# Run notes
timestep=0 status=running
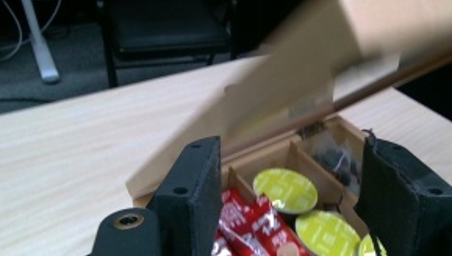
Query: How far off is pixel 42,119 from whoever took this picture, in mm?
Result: 441 mm
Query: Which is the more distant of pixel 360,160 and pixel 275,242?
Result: pixel 360,160
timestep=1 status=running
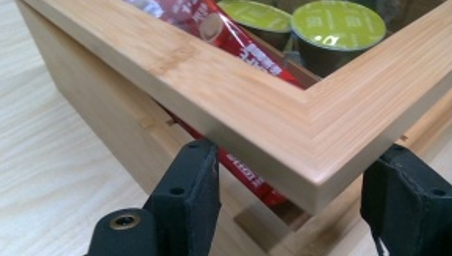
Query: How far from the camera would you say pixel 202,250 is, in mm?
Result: 77 mm
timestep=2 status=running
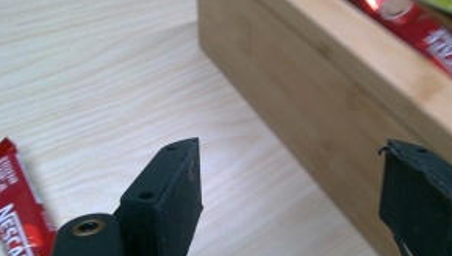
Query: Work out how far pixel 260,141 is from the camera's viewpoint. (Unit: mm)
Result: 210 mm
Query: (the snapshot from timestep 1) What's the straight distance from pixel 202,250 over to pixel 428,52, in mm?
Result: 82 mm
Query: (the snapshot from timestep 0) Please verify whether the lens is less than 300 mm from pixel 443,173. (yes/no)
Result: no
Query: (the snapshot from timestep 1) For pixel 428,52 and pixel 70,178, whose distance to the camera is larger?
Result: pixel 70,178
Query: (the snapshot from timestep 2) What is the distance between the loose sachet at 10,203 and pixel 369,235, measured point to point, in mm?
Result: 176 mm
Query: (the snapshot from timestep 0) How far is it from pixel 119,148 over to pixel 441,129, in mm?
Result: 450 mm
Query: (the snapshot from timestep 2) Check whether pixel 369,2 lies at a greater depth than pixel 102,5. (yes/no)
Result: no
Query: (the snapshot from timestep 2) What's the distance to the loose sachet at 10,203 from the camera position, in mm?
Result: 172 mm
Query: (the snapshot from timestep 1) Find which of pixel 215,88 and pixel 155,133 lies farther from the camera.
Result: pixel 155,133
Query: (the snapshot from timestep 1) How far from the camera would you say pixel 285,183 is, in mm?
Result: 71 mm
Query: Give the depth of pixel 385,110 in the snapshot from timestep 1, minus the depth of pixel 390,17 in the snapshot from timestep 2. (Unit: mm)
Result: -102 mm
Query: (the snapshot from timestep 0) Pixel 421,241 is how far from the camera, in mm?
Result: 64 mm
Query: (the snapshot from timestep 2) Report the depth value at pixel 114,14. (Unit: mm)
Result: 296 mm
